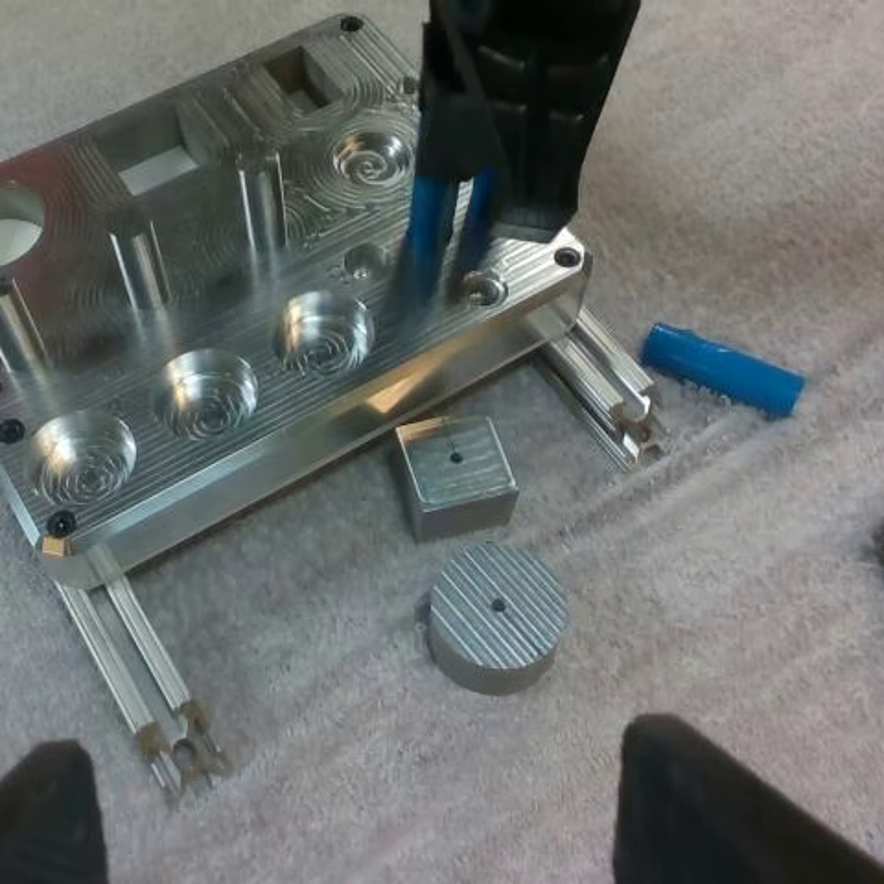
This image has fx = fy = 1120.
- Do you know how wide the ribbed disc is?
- I'd say 0.049 meters.
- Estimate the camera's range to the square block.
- 0.435 meters.
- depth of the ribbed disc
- It's 0.407 meters away.
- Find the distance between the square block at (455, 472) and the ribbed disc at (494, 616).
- Straight line: 0.060 meters.
